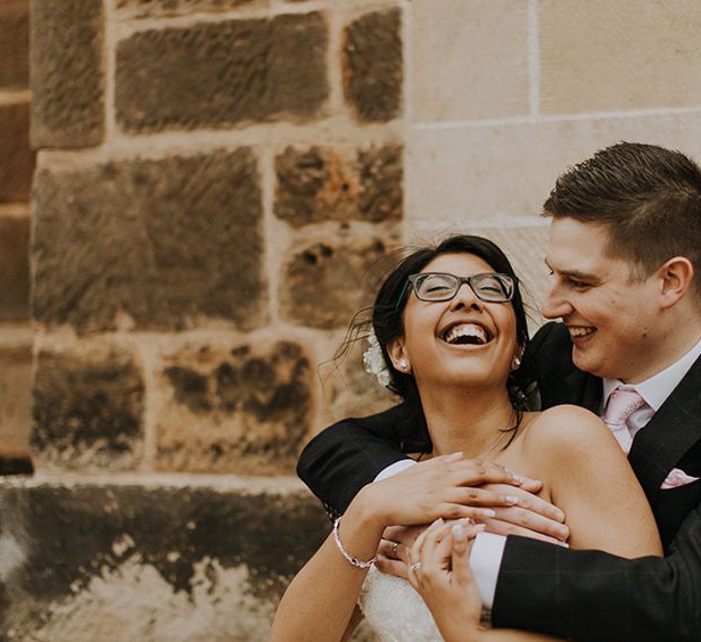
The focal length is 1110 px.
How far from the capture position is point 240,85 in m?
3.17

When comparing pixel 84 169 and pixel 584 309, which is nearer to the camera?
pixel 584 309

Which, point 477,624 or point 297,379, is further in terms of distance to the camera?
point 297,379

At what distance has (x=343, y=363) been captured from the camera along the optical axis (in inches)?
123

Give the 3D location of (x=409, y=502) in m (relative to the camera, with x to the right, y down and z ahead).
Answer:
(0.11, 0.33, 2.02)

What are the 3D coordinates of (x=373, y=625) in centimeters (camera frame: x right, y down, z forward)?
(5, 62, 225)

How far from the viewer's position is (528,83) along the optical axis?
120 inches

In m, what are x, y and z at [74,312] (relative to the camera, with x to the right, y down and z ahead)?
(-0.81, -0.02, 3.25)

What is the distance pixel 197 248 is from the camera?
3175 mm

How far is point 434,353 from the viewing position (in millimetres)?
2219

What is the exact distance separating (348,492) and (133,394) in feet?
3.85

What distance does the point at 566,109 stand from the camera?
3025 millimetres

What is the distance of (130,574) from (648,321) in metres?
1.73

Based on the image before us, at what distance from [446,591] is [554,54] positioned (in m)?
1.69

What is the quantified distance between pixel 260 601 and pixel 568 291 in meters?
1.42

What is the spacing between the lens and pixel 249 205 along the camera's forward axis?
316cm

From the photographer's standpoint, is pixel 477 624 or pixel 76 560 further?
pixel 76 560

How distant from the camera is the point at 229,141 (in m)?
3.18

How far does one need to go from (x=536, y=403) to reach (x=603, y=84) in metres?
1.03

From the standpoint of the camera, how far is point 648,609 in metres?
1.75

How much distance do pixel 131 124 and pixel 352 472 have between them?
1461 millimetres
